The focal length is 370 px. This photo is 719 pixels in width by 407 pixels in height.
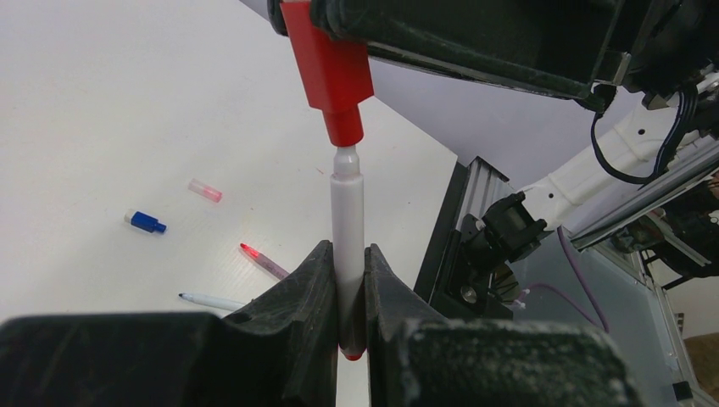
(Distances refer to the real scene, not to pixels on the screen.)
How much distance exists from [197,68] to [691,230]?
1.528 metres

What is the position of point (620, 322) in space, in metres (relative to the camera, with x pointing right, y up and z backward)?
(0.507, -0.228, -0.721)

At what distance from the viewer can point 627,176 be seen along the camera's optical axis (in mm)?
417

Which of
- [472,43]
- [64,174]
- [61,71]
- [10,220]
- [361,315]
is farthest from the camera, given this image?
[61,71]

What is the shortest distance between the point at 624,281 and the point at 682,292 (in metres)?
2.013

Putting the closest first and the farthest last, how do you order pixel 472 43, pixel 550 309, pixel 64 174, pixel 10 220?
pixel 472 43, pixel 10 220, pixel 64 174, pixel 550 309

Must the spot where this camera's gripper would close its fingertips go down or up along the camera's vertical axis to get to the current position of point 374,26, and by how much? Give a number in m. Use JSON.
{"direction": "up", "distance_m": 0.054}

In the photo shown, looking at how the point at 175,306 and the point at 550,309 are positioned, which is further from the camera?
the point at 550,309

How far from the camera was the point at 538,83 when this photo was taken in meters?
0.103

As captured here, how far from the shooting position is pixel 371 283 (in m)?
0.098

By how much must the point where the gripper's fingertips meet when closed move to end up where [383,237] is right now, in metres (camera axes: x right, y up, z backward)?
(0.034, -0.029, -0.408)

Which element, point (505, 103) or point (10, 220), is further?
point (505, 103)

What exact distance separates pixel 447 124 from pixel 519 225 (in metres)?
0.373

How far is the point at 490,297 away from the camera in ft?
1.909

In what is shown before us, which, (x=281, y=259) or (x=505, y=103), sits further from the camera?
(x=505, y=103)

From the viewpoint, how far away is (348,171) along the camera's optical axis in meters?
0.096

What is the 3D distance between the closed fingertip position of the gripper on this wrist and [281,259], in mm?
323

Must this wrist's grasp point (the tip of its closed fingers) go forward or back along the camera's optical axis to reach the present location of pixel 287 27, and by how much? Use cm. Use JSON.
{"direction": "back", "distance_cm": 6.4}

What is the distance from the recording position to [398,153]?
70.6cm

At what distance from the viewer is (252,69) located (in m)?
0.651

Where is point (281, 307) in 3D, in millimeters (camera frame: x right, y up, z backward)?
(-18, -22, -82)

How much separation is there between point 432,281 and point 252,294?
27.0 cm

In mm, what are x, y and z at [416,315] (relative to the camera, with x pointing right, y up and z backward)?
(11, -23, -77)

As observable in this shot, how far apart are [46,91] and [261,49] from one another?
1.192ft

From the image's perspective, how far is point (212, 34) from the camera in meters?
0.660

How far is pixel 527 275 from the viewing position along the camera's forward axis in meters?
0.669

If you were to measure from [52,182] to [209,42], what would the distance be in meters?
0.373
